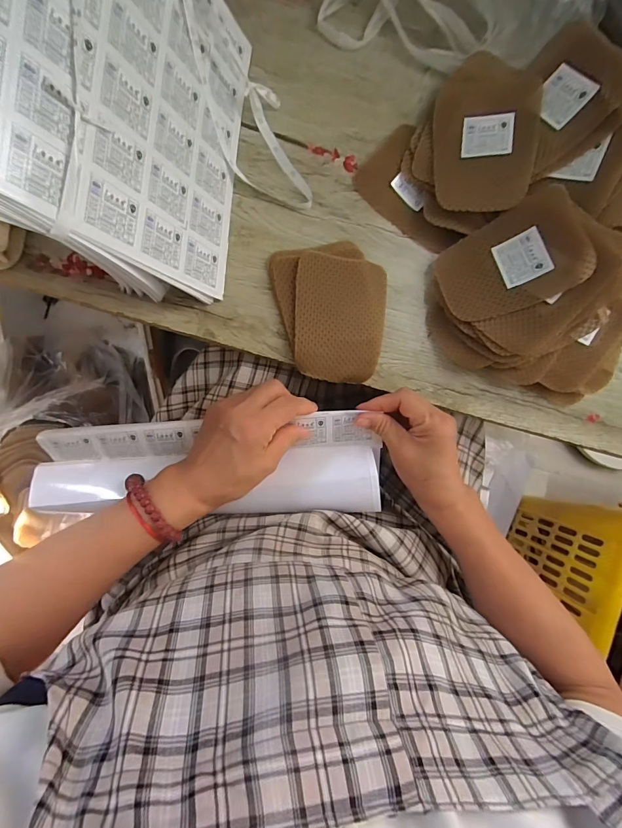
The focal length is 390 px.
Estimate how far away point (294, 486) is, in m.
0.351
